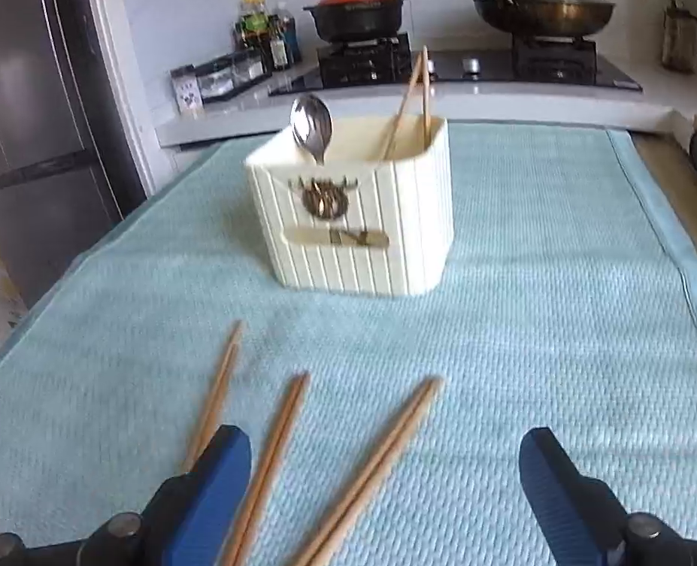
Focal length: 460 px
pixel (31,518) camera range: 257 mm
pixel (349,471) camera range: 270 mm
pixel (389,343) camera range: 353 mm
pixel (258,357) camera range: 365 mm
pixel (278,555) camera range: 227 mm
